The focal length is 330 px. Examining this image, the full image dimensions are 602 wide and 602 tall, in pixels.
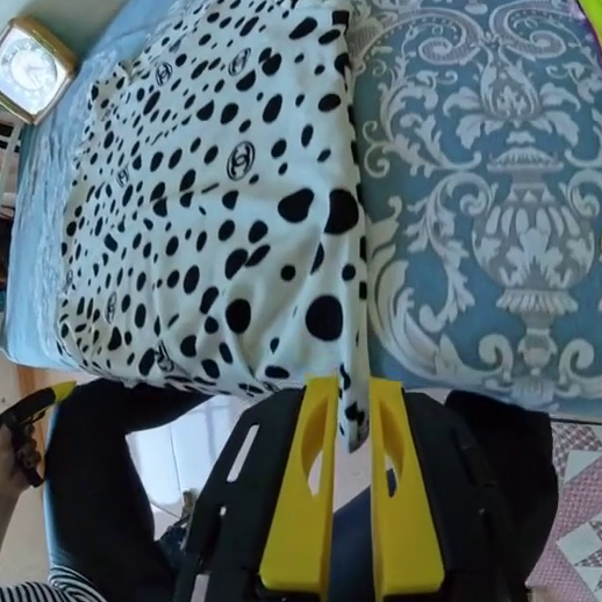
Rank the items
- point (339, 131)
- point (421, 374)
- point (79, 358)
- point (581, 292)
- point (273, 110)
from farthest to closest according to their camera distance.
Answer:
point (79, 358) > point (273, 110) > point (339, 131) > point (421, 374) > point (581, 292)

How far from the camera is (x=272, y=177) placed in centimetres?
36.8

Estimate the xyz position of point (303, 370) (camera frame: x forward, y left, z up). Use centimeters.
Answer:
(29.8, -0.2, -6.3)

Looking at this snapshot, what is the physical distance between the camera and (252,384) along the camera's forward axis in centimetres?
34.5

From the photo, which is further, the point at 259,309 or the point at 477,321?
the point at 259,309

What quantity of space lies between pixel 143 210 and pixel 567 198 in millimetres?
572

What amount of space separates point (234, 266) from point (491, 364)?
28.2cm

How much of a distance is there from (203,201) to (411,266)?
0.971 feet

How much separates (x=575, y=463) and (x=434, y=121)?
1.006 m

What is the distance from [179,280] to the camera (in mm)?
432

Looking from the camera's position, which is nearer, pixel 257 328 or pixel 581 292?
pixel 581 292

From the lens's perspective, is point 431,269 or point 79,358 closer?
point 431,269

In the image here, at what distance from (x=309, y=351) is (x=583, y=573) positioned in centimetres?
126.1

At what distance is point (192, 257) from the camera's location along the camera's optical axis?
1.397 ft

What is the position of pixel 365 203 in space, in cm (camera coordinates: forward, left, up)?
(29.9, -5.7, 9.2)

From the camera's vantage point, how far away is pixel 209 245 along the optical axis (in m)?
0.407

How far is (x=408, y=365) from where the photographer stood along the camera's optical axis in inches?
10.19

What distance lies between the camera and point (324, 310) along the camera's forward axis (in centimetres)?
28.9

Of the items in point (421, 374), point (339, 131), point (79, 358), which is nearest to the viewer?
point (421, 374)

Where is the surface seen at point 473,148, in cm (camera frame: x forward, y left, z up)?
(25.3, -14.2, 14.3)

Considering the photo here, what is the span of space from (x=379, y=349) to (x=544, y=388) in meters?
0.146

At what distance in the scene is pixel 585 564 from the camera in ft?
1.779

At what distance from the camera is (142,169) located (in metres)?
0.553
